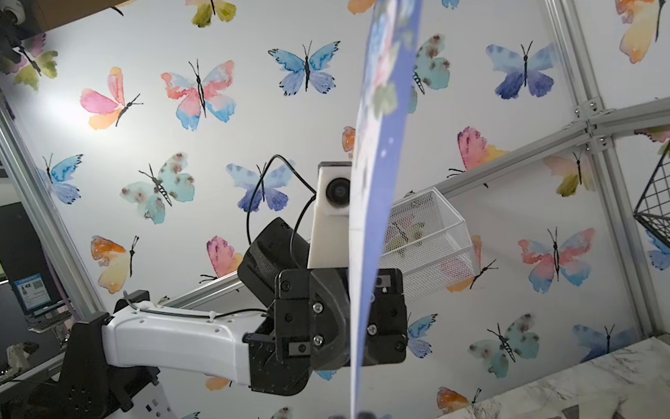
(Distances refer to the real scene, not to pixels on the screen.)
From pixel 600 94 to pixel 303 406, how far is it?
804 mm

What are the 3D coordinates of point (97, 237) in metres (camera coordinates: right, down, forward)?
(-0.477, 0.054, 0.729)

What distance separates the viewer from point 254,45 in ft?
2.36

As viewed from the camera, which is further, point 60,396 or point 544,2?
point 544,2

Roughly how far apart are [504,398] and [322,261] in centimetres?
59.5

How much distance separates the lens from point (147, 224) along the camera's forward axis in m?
0.73

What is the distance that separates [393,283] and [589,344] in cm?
68.3

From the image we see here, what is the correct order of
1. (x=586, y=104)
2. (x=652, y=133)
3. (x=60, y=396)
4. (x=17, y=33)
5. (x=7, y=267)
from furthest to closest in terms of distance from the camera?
(x=7, y=267) > (x=17, y=33) > (x=586, y=104) > (x=652, y=133) > (x=60, y=396)

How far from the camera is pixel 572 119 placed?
0.67 meters

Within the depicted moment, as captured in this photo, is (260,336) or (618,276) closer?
(260,336)

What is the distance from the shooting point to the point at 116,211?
0.73 meters

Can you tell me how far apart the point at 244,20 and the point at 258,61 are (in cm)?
7.5

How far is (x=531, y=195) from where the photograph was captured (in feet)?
2.28

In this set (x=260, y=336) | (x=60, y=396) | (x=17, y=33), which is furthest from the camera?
(x=17, y=33)

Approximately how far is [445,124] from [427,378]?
0.49 meters

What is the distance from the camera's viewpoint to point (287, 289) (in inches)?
9.89

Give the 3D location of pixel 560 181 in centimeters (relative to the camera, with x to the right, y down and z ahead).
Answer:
(43.6, -4.9, 68.6)

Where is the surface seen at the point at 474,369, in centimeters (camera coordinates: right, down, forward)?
(29.6, 31.6, 73.3)

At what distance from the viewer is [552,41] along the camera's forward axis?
0.66 metres

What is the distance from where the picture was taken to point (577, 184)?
0.68 meters

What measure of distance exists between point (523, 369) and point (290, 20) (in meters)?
0.81

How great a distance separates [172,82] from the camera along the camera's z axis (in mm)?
723
